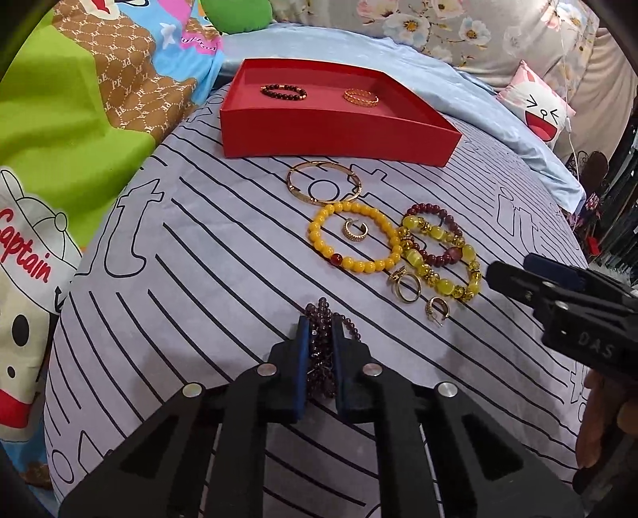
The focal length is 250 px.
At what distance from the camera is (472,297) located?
6.03 inches

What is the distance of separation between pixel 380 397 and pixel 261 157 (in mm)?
206

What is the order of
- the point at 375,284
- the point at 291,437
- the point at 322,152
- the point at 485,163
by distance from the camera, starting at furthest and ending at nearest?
1. the point at 485,163
2. the point at 322,152
3. the point at 375,284
4. the point at 291,437

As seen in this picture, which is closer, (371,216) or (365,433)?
(365,433)

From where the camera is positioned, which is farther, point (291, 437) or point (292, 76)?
point (292, 76)

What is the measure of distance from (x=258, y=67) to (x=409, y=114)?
247 millimetres

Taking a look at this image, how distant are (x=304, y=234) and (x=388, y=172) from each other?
0.378 feet

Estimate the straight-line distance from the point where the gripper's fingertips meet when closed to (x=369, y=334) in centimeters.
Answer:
3.1

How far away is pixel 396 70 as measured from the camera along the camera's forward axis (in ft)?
1.375

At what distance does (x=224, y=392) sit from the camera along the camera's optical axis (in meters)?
0.068

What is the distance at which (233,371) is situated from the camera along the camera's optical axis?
0.111m

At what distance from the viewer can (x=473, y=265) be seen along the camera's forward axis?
0.552ft

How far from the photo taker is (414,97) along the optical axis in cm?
26.8

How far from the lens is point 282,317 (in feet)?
0.432

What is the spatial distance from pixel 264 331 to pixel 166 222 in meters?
0.105

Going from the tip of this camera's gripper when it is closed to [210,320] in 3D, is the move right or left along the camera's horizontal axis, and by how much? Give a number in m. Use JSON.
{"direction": "left", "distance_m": 0.059}

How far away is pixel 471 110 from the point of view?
0.379 meters

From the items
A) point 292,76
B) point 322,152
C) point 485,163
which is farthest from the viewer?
point 292,76

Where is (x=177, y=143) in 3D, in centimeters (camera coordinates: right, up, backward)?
(-14.6, 12.0, -20.3)

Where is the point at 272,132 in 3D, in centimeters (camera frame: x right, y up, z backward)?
(-3.8, 10.6, -18.4)

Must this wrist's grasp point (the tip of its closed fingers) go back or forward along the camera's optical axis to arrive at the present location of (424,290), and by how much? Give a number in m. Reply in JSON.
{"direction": "forward", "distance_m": 0.025}

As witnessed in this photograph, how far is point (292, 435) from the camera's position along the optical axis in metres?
0.098

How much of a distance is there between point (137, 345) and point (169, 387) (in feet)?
0.102

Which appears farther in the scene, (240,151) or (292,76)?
(292,76)

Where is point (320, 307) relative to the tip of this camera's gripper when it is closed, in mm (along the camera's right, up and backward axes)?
(1, 8, -4)

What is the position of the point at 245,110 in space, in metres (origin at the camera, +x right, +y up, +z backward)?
(-0.058, 0.117, -0.160)
